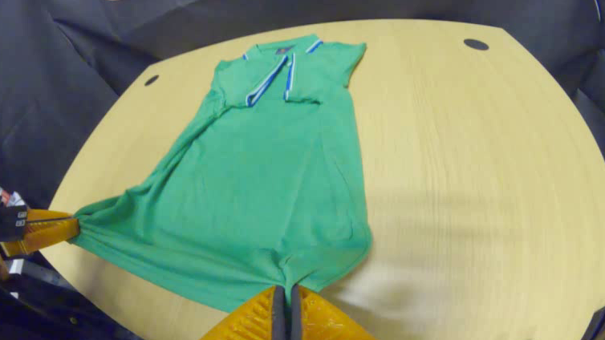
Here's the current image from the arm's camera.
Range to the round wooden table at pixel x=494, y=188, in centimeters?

22 cm from the camera.

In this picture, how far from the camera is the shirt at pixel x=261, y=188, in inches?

Roughly 12 in.

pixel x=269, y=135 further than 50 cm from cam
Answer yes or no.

No.

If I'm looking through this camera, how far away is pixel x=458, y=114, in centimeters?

Approximately 29 cm.

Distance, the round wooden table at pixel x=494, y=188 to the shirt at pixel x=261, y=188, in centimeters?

~26 cm

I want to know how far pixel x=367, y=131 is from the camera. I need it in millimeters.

I'd say 309 mm.

